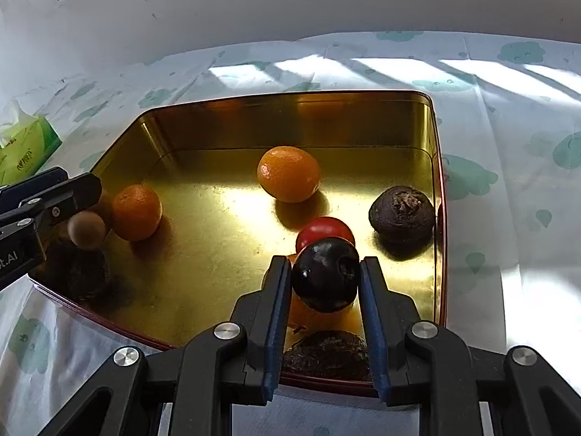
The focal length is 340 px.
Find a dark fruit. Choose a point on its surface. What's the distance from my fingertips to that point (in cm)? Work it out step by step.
Where the fingertips would meet: at (325, 272), depth ~ 12.9 cm
Dark fruit: at (326, 271), depth ~ 11.0 cm
Ahead = object depth - fingertip depth = 11.0 - 12.9 = -1.9 cm
Right of the fingertips ~ 0.0 cm
Down from the fingertips ~ -0.6 cm
Distance = sqrt(ahead**2 + right**2 + down**2) = sqrt((-1.9)**2 + 0.0**2 + (-0.6)**2) = 2.0 cm
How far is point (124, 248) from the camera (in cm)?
21.5
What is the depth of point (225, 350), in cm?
7.1
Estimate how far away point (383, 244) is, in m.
0.186
